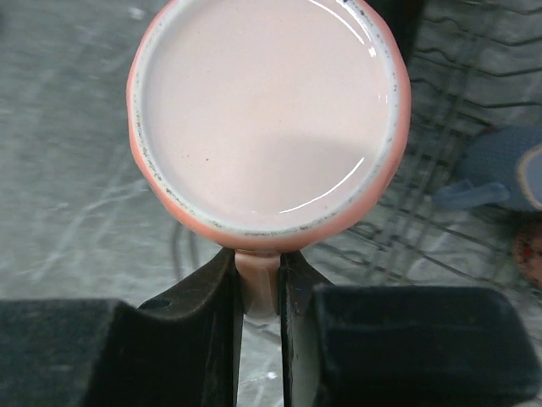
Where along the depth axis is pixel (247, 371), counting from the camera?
12.9 inches
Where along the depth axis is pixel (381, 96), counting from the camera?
3.4 inches
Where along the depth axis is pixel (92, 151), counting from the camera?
14.1 inches
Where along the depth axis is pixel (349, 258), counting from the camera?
12.4 inches
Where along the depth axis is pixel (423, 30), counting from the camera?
12.1 inches
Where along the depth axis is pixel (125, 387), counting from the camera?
1.3 inches
